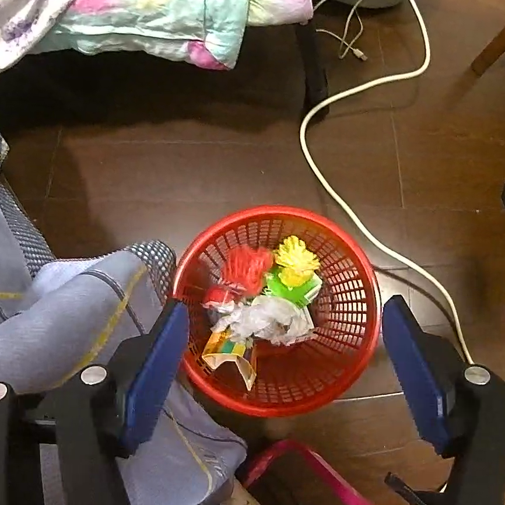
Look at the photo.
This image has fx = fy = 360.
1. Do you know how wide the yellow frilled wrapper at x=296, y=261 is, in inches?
1.9 in
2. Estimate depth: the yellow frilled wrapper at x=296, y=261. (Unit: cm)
39.1 cm
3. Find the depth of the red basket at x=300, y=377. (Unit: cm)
37.9 cm
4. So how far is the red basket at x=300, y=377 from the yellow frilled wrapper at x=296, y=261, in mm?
135 mm
